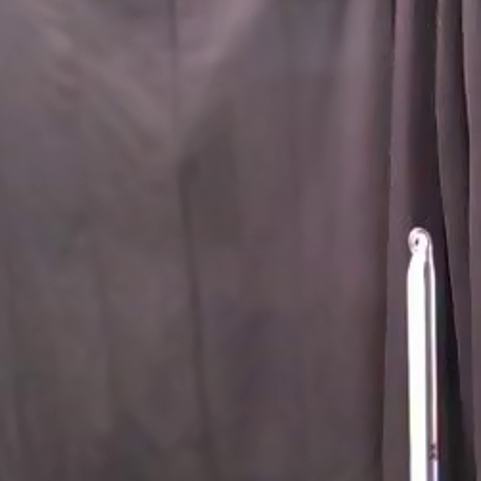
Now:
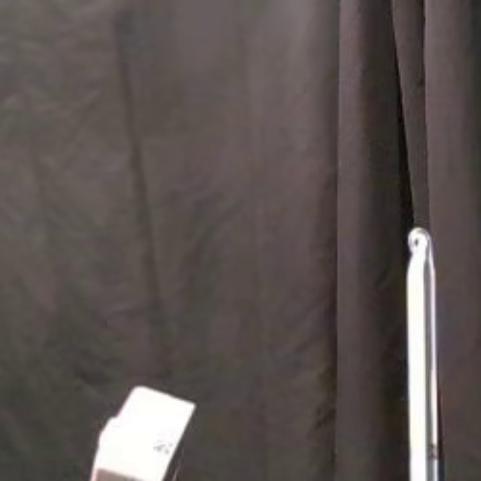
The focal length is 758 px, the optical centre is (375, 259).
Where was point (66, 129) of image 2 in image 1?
[130, 265]
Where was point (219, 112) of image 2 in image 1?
[274, 252]
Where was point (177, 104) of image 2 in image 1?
[235, 244]
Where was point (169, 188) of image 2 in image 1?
[224, 323]
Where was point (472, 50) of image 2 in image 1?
out of view
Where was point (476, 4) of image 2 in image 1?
out of view
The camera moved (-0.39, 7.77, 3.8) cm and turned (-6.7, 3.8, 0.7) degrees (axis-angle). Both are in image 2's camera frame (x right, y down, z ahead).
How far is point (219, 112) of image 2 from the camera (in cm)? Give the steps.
Match in image 1: (274, 252)
Lens distortion: small
Without the rotation = (274, 252) rotated by (6.7, -3.8, -0.7) degrees = (221, 164)
Disparity in y = 164 - 112 = 52 px
Pixels from centre = 164 - 259 = -95 px
Depth = (focal length * move down - pixels from centre * move ahead) / disparity = (758 * 7.77 - (-95) * 3.8) / 52 = (5889.66 - (-361)) / 52 = 6250.66 / 52 = 120.2 cm
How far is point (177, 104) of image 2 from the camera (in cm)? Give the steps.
Match in image 1: (235, 244)
Lens distortion: small
Without the rotation = (235, 244) rotated by (6.7, -3.8, -0.7) degrees = (180, 156)
Disparity in y = 156 - 104 = 52 px
Pixels from centre = 156 - 259 = -103 px
Depth = (focal length * move down - pixels from centre * move ahead) / disparity = (758 * 7.77 - (-103) * 3.8) / 52 = (5889.66 - (-391.4)) / 52 = 6281.06 / 52 = 120.8 cm
